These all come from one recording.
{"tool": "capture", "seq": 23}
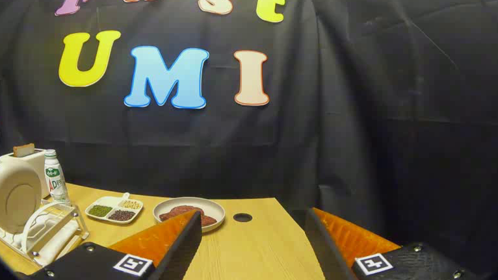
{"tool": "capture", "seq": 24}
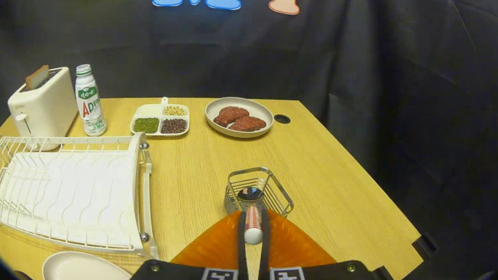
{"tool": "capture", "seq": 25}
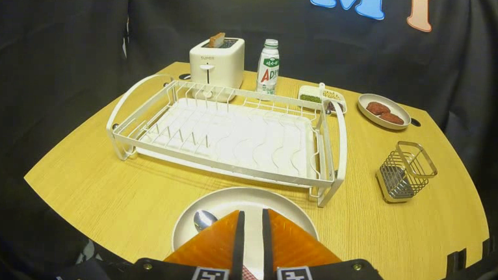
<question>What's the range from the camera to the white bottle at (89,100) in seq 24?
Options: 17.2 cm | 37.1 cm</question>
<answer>37.1 cm</answer>
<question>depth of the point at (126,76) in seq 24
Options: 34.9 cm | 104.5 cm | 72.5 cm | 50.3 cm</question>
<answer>72.5 cm</answer>
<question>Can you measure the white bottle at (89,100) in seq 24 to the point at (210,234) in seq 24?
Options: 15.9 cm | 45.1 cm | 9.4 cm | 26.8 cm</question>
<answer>45.1 cm</answer>
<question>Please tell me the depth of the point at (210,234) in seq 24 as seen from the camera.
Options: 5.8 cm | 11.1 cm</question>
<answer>11.1 cm</answer>
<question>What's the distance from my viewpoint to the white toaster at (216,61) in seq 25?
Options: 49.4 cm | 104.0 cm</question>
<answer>49.4 cm</answer>
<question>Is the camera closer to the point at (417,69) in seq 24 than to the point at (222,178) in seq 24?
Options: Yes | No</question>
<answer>No</answer>
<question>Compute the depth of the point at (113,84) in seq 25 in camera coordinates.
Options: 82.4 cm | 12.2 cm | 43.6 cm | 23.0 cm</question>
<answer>82.4 cm</answer>
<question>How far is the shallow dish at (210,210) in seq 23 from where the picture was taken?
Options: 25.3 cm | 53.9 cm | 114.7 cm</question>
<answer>53.9 cm</answer>
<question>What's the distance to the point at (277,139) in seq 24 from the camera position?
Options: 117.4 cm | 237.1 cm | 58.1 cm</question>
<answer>58.1 cm</answer>
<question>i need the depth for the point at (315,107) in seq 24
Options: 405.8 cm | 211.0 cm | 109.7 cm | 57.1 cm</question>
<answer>109.7 cm</answer>
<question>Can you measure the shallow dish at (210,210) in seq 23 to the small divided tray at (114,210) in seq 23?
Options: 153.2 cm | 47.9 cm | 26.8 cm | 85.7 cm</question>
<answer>26.8 cm</answer>
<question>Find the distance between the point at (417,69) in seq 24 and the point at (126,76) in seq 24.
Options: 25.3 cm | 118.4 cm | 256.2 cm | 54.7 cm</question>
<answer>118.4 cm</answer>
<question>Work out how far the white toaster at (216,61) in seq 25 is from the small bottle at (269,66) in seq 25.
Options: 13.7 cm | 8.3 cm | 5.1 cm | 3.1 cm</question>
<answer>13.7 cm</answer>
